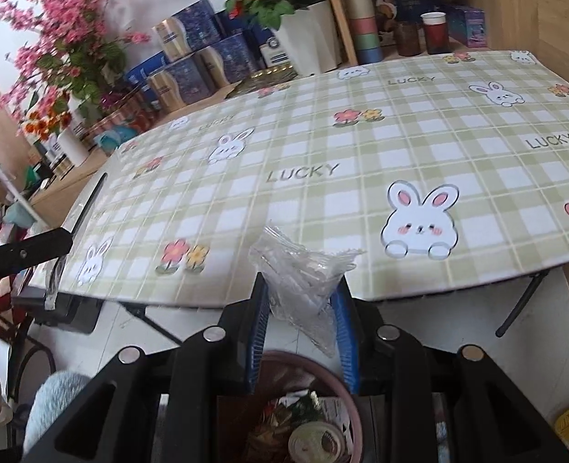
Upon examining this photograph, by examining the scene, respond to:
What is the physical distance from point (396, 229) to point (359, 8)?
0.587 m

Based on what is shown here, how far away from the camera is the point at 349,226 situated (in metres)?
0.269

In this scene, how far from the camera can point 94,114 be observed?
3.321 feet

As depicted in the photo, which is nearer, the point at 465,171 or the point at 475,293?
the point at 465,171

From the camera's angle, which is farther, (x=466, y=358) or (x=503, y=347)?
(x=503, y=347)

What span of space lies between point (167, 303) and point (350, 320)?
253 millimetres

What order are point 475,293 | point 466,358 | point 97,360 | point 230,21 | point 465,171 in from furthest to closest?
point 97,360 → point 230,21 → point 475,293 → point 465,171 → point 466,358

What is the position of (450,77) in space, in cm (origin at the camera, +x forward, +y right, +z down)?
(40.1, 30.8, -28.3)

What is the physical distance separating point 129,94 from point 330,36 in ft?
2.353

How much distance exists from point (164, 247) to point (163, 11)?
1035 millimetres

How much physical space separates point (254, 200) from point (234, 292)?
0.418 feet

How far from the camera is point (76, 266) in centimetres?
41.4

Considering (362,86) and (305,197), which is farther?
(362,86)

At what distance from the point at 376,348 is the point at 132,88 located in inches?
50.83

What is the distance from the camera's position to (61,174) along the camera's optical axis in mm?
1138

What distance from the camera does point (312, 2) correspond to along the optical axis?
1.650 feet

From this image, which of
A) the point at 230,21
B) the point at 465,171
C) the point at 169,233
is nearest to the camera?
the point at 465,171

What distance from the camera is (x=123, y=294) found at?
319 millimetres

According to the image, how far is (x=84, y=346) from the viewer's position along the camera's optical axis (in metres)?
0.979

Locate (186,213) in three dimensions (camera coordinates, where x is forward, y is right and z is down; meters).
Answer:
(0.382, -0.138, -0.023)

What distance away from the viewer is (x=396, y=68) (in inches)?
19.08

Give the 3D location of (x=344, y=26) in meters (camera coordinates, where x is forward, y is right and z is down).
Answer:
(0.513, 0.132, -0.469)

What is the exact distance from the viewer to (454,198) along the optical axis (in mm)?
242
